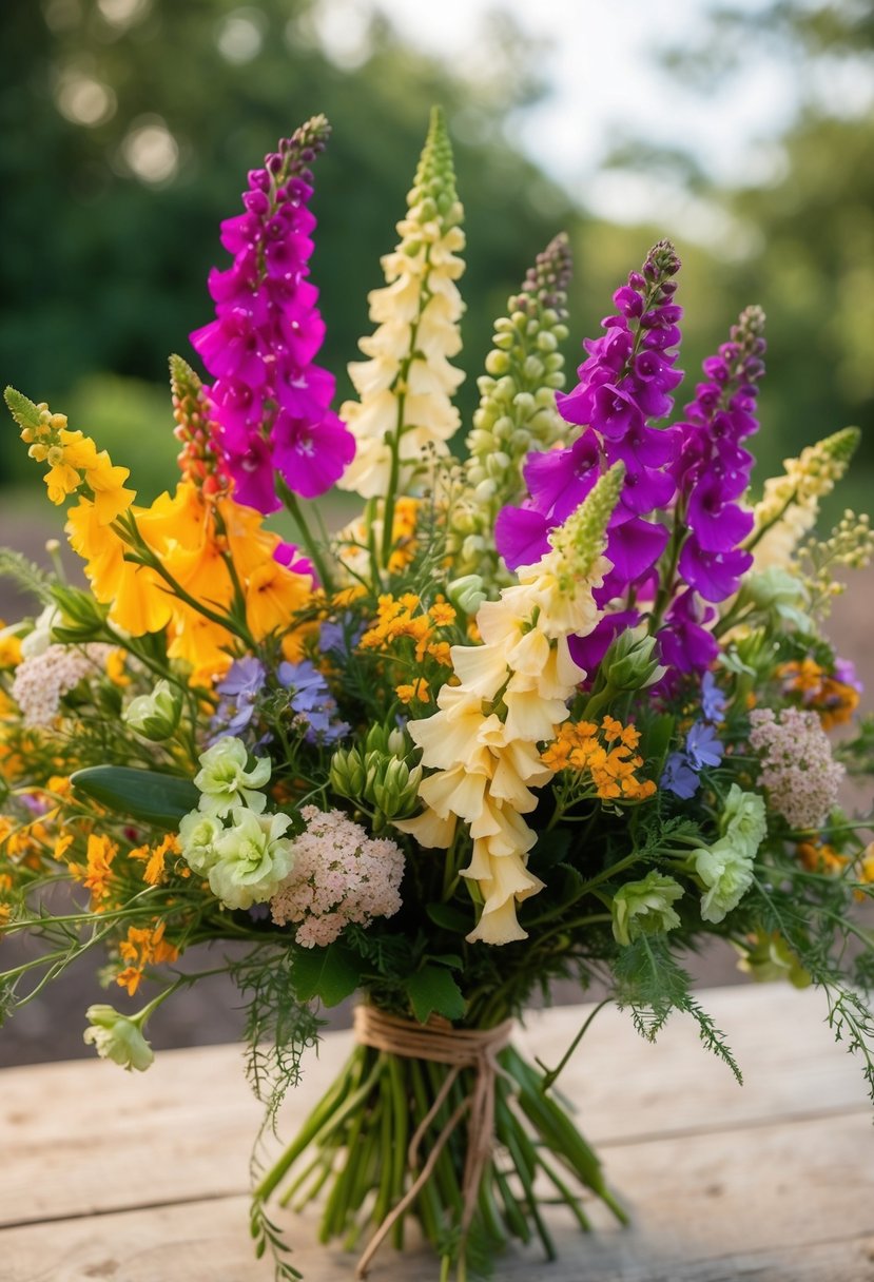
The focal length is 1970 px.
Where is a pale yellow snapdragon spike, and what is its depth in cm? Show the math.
Pixel: (512, 714)
Endpoints: (470, 937), (613, 468)
Size in pixels = √((613 - 470)² + (937 - 468)²) = 490 px
Real size ≈ 18.9 cm
Depth = focal length × real size / size in pixels = 1970 × 18.9 / 490 = 76.0 cm
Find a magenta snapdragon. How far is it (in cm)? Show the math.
Pixel: (614, 438)
Endpoints: (576, 657), (660, 241)
Size in pixels = √((660 - 576)² + (657 - 241)²) = 424 px
Real size ≈ 16.8 cm
Depth = focal length × real size / size in pixels = 1970 × 16.8 / 424 = 78.1 cm
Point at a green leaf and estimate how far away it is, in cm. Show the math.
Pixel: (138, 793)
Endpoints: (71, 777), (196, 807)
Size in pixels = √((196 - 71)² + (807 - 777)²) = 129 px
Real size ≈ 5.2 cm
Depth = focal length × real size / size in pixels = 1970 × 5.2 / 129 = 79.4 cm
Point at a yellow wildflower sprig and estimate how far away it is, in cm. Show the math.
Pixel: (411, 343)
Endpoints: (381, 562), (439, 108)
Size in pixels = √((439 - 381)² + (562 - 108)²) = 458 px
Real size ≈ 20.6 cm
Depth = focal length × real size / size in pixels = 1970 × 20.6 / 458 = 88.6 cm
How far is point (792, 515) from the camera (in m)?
0.916
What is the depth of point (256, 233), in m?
0.821
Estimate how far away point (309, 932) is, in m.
0.784
